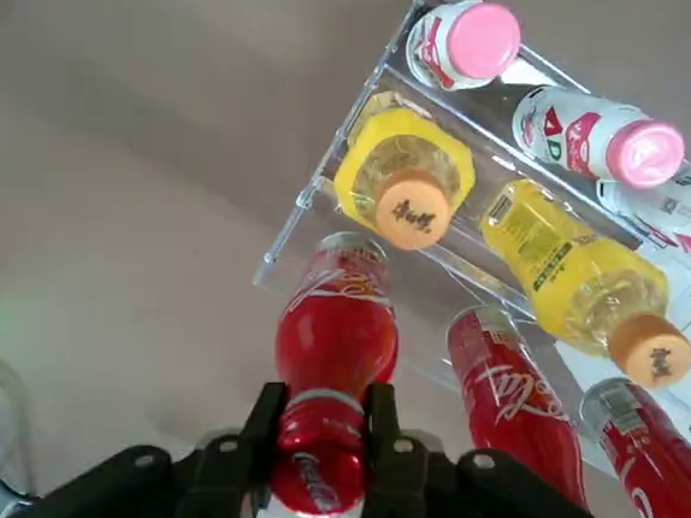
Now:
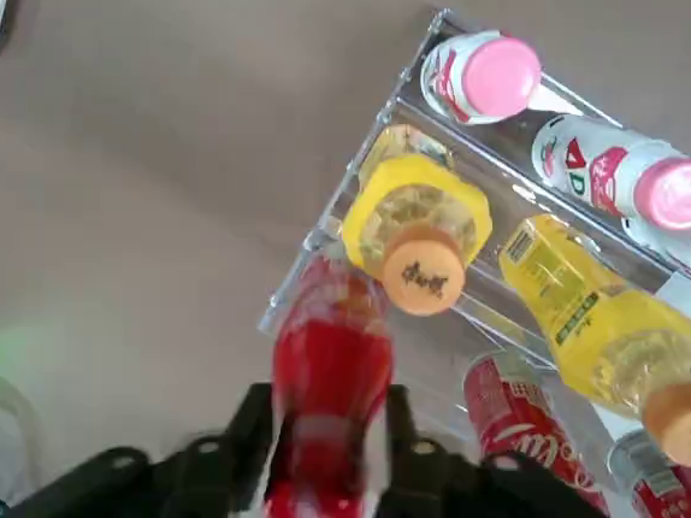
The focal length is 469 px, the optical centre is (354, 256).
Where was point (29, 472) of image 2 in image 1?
[19, 444]
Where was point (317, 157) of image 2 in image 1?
[304, 127]
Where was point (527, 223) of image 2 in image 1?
[507, 188]
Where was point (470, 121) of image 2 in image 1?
[454, 86]
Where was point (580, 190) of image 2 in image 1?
[557, 156]
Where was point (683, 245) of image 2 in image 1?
[651, 208]
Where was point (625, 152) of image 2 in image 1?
[598, 116]
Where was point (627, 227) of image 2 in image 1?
[601, 195]
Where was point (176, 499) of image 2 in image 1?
on the gripper
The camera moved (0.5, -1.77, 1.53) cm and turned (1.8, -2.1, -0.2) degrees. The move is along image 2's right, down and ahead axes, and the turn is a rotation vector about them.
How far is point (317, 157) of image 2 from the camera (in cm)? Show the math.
In image 1: (304, 127)
Lens distortion: small
With the camera's turn undone = (304, 127) rotated by (-1.8, 2.1, 0.2) degrees = (322, 143)
Disparity in y = 143 - 157 = -14 px
Pixels from centre = 143 - 256 = -113 px
Depth = (focal length * move down - pixels from centre * move ahead) / disparity = (469 * (-1.77) - (-113) * 1.53) / (-14) = (-830.13 - (-172.89)) / (-14) = -657.24 / (-14) = 46.9 cm
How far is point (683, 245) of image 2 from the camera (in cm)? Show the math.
In image 1: (651, 208)
Lens distortion: small
With the camera's turn undone = (651, 208) rotated by (-1.8, 2.1, 0.2) degrees = (675, 223)
Disparity in y = 223 - 245 = -22 px
Pixels from centre = 223 - 256 = -33 px
Depth = (focal length * move down - pixels from centre * move ahead) / disparity = (469 * (-1.77) - (-33) * 1.53) / (-22) = (-830.13 - (-50.49)) / (-22) = -779.64 / (-22) = 35.4 cm
